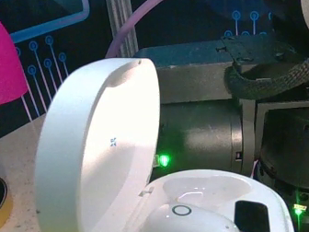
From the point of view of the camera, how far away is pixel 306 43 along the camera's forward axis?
15.8cm

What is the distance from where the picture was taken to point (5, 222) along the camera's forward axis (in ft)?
1.44

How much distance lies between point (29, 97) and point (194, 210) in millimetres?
666

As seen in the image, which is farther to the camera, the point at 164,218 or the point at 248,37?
the point at 248,37

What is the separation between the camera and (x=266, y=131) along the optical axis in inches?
7.21

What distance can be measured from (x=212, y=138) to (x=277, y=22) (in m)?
0.08

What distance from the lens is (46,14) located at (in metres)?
0.70

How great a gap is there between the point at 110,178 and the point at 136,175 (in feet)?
0.04

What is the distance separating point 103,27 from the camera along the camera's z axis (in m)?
0.81

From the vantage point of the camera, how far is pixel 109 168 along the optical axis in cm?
9.1

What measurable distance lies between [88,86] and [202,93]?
10.3 cm

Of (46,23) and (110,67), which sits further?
(46,23)

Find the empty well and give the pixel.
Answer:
[223,191]

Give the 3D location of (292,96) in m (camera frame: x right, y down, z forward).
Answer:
(0.064, -0.009, 0.159)

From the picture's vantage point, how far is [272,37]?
0.610 ft

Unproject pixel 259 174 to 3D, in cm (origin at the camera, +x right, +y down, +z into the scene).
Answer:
(6.3, 3.5, 20.7)

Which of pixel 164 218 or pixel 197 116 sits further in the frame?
pixel 197 116

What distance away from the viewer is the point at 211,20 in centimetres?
72.4

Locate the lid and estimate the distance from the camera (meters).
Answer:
(95, 150), 0.084 meters
